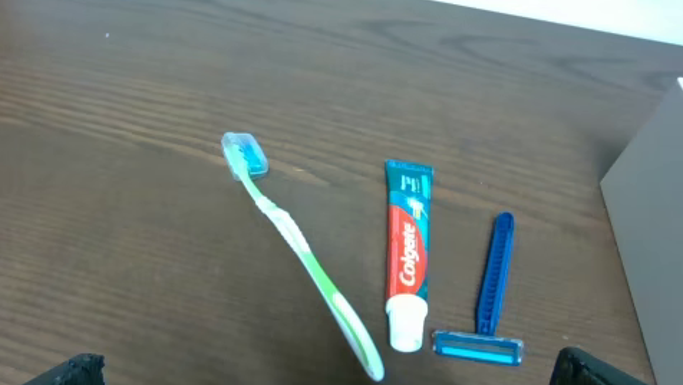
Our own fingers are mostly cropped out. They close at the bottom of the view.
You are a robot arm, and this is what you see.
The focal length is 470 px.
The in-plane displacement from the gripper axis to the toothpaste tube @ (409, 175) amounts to 6 cm right and 5 cm down.
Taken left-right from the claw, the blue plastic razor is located 8 cm right.
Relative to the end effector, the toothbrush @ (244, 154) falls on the left.
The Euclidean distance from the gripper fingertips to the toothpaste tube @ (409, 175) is 24 cm.
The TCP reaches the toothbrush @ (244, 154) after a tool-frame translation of 5 cm left, 3 cm down and 23 cm forward.
